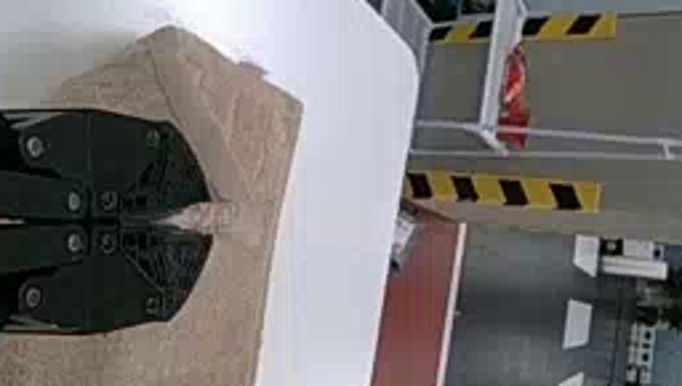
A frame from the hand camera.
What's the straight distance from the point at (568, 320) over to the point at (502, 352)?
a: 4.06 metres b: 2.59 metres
b

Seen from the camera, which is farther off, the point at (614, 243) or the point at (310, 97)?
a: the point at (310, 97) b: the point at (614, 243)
b

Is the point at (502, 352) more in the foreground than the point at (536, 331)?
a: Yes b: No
a

